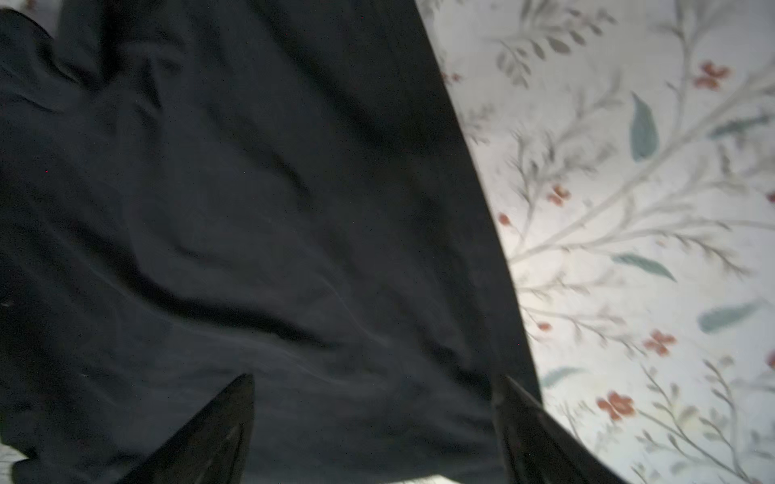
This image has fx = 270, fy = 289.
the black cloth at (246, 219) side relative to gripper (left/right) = left
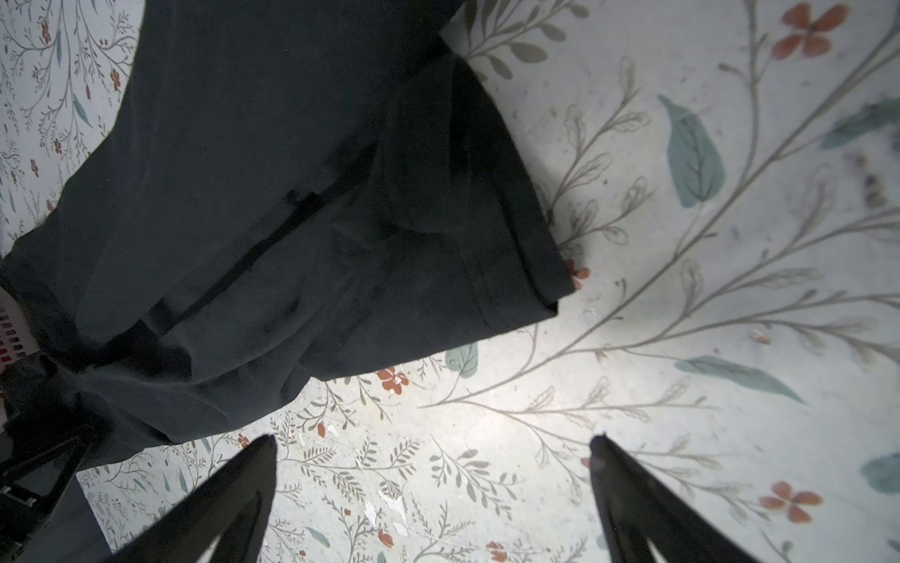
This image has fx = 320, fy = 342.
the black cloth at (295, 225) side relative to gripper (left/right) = left
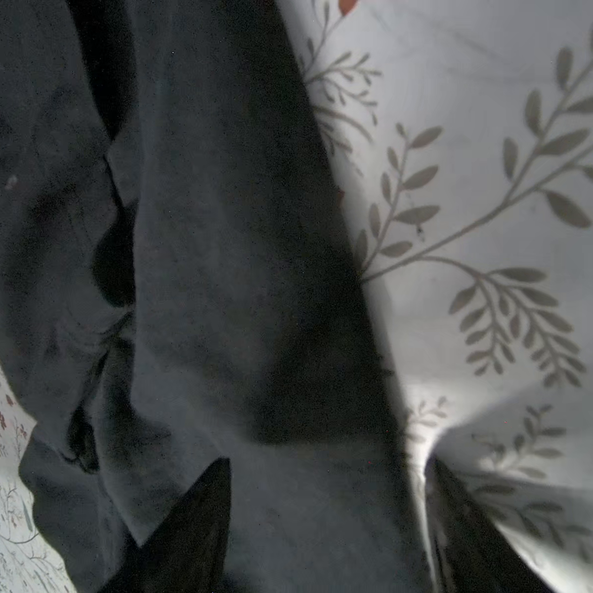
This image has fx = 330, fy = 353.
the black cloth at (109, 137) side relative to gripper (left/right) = left
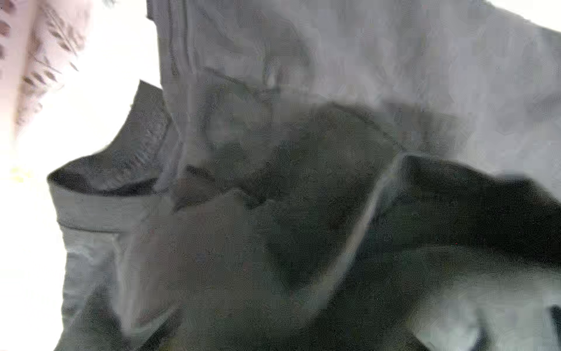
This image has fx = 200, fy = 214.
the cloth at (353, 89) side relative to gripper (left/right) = right
